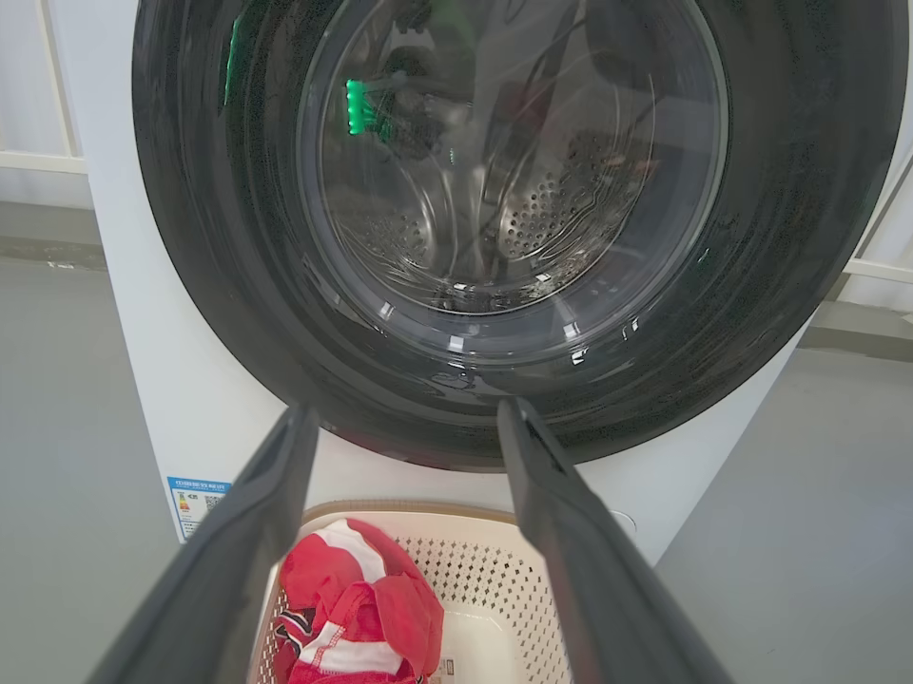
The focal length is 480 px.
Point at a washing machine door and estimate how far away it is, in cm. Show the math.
Position in the image: (785, 190)
Edges: (160, 236), (861, 236)
Size in the image = 861 - 160 = 701 px
True size ≈ 44.5 cm
Distance = focal length * true size / size in the image = 480 * 44.5 / 701 = 30.5 cm
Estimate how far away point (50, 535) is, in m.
0.523
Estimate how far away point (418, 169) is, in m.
0.348
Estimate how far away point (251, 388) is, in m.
0.405
